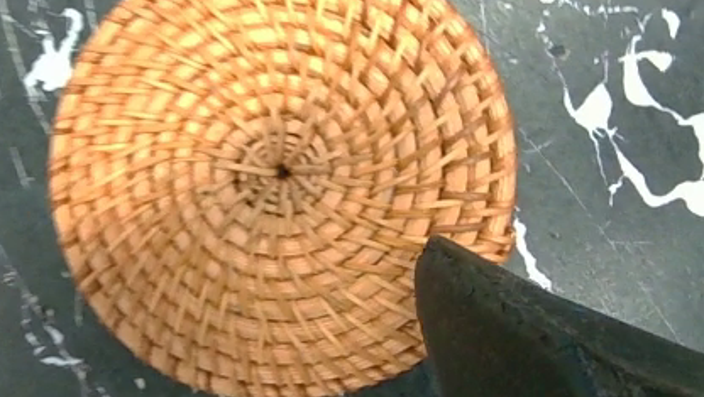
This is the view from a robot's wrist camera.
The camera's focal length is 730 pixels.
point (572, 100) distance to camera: 172 millimetres
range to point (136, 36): 155 millimetres
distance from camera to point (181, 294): 156 millimetres
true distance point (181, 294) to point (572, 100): 96 millimetres
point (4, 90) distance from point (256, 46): 65 millimetres
